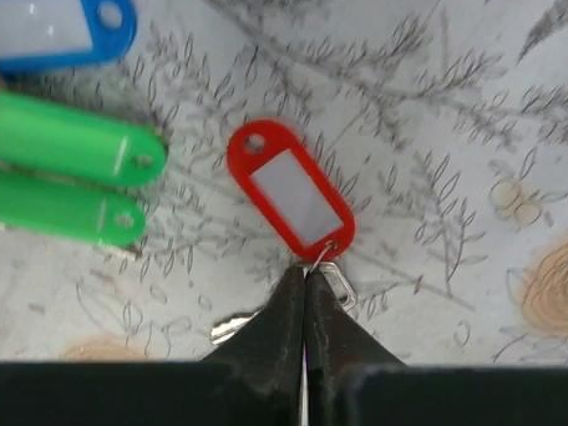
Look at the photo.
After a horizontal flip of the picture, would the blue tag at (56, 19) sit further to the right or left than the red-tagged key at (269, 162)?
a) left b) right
b) right
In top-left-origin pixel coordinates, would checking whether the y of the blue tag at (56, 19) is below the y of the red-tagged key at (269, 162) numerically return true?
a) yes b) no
a) yes
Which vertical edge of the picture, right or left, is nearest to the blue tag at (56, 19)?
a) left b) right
a) left
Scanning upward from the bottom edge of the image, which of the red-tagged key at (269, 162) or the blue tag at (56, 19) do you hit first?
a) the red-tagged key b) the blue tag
a) the red-tagged key
